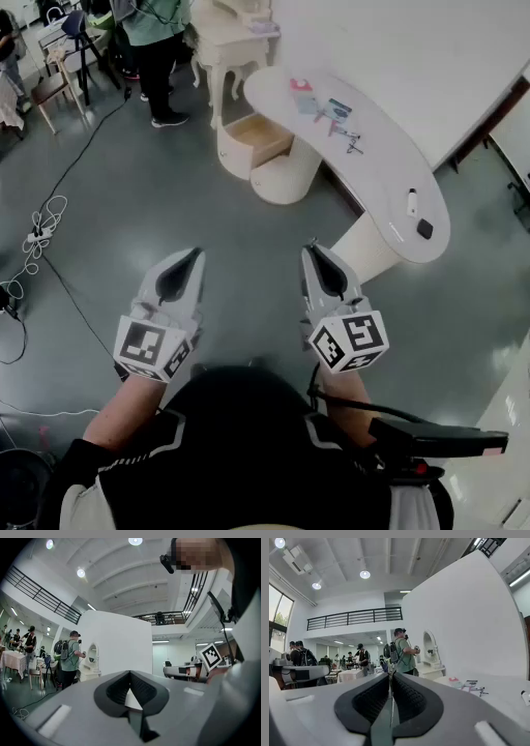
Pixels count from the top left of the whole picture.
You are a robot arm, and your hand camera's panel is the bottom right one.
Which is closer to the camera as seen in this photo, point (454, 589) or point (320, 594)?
point (454, 589)

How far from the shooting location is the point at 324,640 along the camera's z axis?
5187 millimetres

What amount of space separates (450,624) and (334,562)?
6.04m

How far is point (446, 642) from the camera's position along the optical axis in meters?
1.45

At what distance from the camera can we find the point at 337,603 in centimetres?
438.8

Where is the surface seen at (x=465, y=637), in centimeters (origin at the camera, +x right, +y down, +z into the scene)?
(89.2, -3.7, 101.3)

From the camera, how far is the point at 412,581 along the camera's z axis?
4995 millimetres

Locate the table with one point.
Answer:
(496,691)

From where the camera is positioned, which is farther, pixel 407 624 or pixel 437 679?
pixel 407 624

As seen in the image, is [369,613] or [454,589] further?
[369,613]

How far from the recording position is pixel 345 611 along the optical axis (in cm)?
441.0

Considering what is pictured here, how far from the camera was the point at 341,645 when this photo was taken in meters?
6.66

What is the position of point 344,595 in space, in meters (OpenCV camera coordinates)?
(-3.569, -2.977, 4.438)

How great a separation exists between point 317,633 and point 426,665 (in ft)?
19.72

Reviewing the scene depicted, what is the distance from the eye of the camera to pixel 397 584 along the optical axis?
486.5 cm

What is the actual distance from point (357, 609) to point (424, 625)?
4.22m

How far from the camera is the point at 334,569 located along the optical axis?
3.21 m

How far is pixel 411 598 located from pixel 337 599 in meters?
4.94
